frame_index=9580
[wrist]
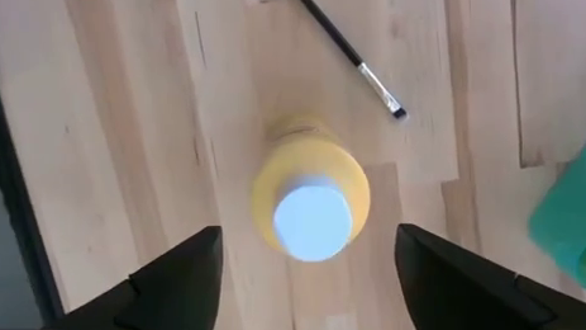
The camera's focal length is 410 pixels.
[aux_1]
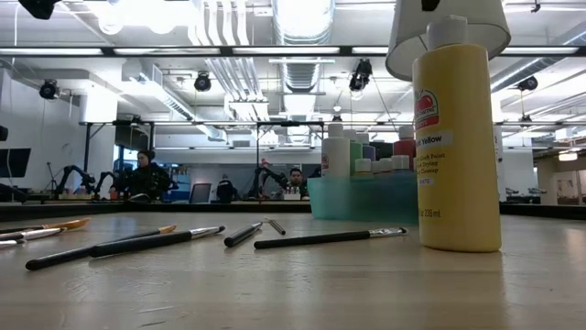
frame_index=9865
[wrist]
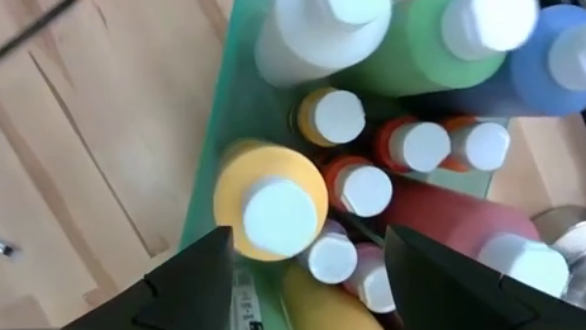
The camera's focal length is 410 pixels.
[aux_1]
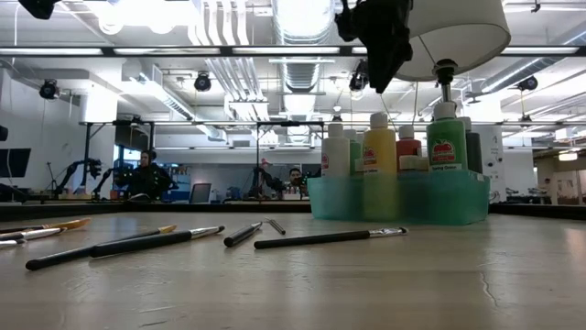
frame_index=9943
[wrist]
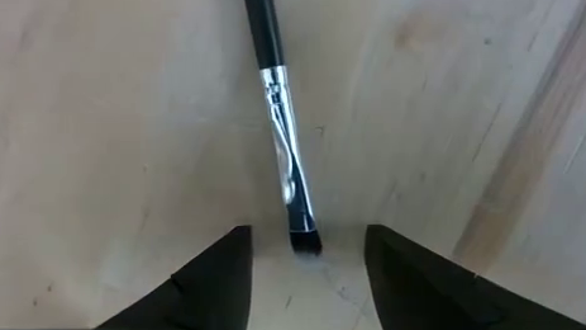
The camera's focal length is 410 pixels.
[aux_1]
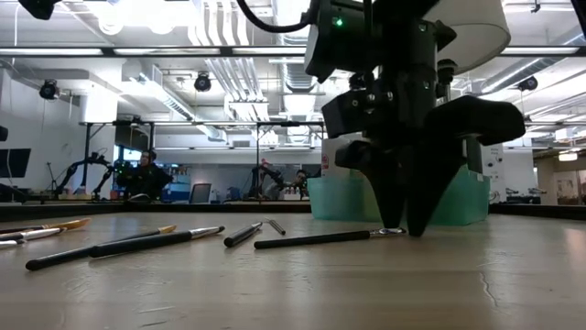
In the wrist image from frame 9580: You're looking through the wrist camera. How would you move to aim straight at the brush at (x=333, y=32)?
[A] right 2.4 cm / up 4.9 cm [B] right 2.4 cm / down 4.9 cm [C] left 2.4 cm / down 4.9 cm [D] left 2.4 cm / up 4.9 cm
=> [A] right 2.4 cm / up 4.9 cm
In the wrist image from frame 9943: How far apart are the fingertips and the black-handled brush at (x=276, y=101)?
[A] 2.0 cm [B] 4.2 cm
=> [B] 4.2 cm
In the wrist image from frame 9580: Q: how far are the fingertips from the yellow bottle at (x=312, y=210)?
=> 2.7 cm
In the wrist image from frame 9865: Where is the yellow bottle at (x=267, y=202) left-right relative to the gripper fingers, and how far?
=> left 1.6 cm
